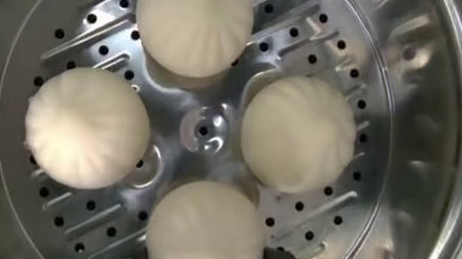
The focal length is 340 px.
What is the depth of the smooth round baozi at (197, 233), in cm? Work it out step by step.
True size ~ 7.9 cm
Edges: (147, 233), (264, 233)
Apparent size = 264 - 147 = 117 px
Depth = focal length * true size / apparent size = 340 * 7.9 / 117 = 23.0 cm
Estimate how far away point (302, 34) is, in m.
0.244
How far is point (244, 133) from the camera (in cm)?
23.7
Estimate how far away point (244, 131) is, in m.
0.237
